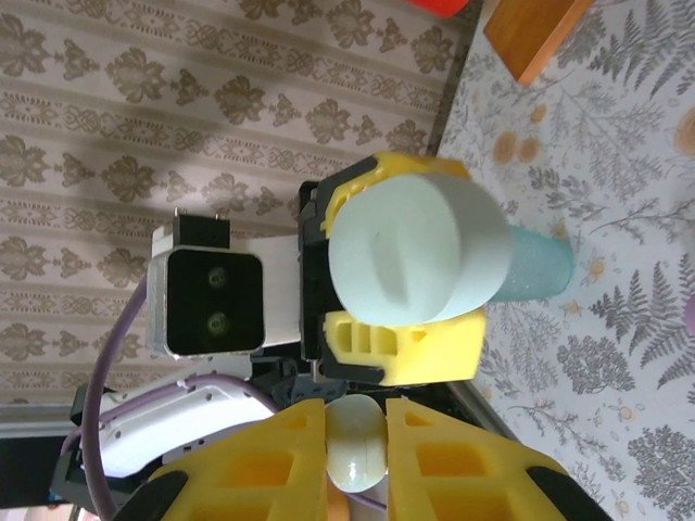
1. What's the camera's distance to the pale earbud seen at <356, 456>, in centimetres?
8.4 cm
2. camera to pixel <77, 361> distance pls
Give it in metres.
0.694 m
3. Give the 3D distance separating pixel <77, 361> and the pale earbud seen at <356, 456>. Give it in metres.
0.771 m
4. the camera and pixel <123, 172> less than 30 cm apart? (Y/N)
N
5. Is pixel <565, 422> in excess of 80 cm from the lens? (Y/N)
N
